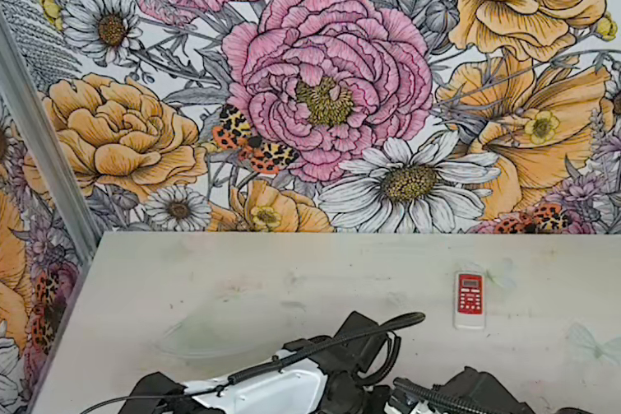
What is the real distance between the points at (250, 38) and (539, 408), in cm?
73.9
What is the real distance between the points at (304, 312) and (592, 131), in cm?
59.8
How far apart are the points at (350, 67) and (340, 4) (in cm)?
9.7
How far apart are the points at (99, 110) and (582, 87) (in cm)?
80.2
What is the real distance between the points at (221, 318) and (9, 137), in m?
0.45
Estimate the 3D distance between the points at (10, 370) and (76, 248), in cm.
31.9
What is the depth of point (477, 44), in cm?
97.1
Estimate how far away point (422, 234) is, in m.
1.27
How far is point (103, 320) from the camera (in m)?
1.13
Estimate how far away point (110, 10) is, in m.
0.93
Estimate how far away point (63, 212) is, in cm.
117.3
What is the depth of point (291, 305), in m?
1.15
